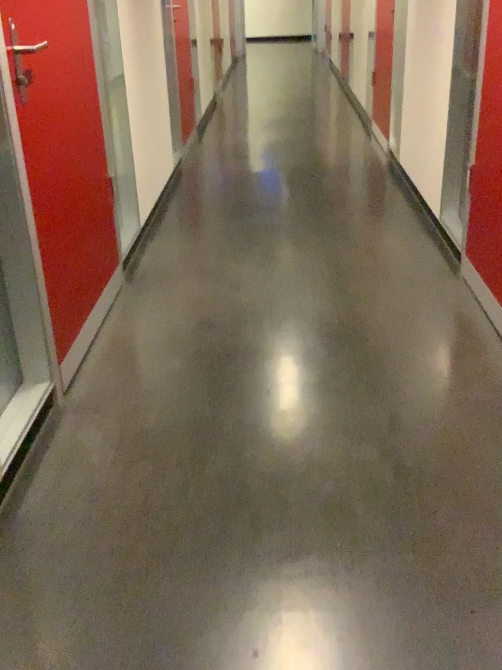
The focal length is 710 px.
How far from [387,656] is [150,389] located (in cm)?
119

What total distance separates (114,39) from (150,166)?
0.98 metres

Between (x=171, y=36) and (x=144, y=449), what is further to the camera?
(x=171, y=36)

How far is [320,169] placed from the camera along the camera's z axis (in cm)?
483

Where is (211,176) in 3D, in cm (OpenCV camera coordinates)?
(-27, -106, 473)

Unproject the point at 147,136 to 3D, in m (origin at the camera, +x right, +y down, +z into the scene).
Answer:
(-0.58, -1.11, 3.92)

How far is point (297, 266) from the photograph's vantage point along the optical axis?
327cm

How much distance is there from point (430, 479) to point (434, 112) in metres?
2.34

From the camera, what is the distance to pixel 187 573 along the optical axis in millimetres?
1636

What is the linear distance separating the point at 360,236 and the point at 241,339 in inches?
48.9

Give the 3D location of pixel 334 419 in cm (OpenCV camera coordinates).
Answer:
(25, 25, 217)

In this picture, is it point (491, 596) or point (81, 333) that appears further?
point (81, 333)

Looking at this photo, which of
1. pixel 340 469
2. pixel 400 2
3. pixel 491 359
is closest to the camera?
pixel 340 469

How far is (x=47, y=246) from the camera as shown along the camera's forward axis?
2.18 meters

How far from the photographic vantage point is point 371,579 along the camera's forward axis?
160 cm

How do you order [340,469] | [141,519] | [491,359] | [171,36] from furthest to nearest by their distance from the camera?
[171,36], [491,359], [340,469], [141,519]

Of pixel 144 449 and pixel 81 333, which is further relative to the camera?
pixel 81 333

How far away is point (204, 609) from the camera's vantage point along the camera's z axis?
5.05 feet

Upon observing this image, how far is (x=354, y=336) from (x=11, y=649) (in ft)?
5.18

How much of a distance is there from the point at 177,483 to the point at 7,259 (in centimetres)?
80

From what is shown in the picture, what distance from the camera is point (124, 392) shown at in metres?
2.34

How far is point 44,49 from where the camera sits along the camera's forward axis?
214 cm

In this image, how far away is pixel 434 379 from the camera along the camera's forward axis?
235cm
